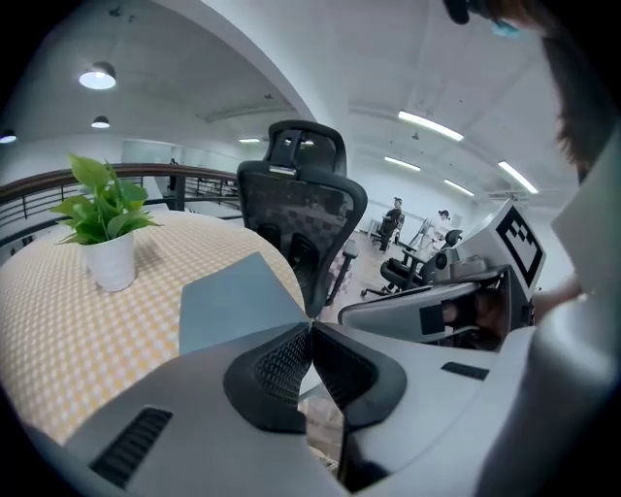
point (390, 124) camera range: 280.8 centimetres
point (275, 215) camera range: 55.6 centimetres
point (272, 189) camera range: 49.0 centimetres
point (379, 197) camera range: 501.6 centimetres
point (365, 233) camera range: 525.9 centimetres
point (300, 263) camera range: 62.3 centimetres
